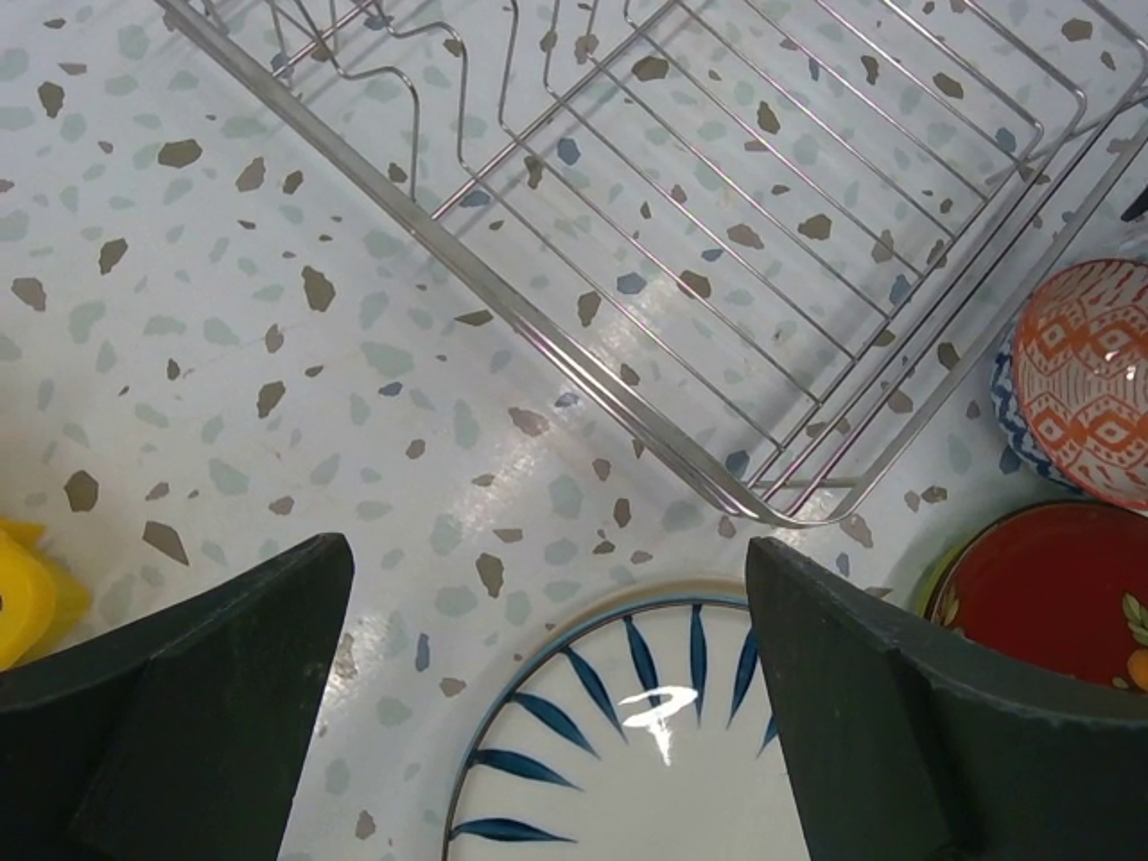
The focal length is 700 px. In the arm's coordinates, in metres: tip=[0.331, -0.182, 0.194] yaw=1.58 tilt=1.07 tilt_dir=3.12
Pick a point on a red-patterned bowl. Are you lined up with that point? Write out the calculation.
Red-patterned bowl: pixel (1082, 332)
Where the gripper would land, going straight down: (542, 577)
Gap right in the picture ≈ 0.276 m
Gap up in the picture ≈ 0.122 m
Picture right, in the arm's axes = (cos(yaw), sin(yaw)) = (cos(1.58), sin(1.58)) = (-0.009, 1.000)
Picture up, in the arm's axes = (-sin(yaw), cos(yaw)) = (-1.000, -0.009)
Move = gap right · picture right + gap up · picture up = 0.276 · (-0.009, 1.000) + 0.122 · (-1.000, -0.009) = (-0.124, 0.275) m
Target = tip + move = (0.331, -0.182) + (-0.124, 0.275) = (0.207, 0.093) m
Distance to move = √((-0.124)² + 0.275²) = 0.302 m
Lined up (within 0.02 m)? 0.302 ≥ 0.02, so no
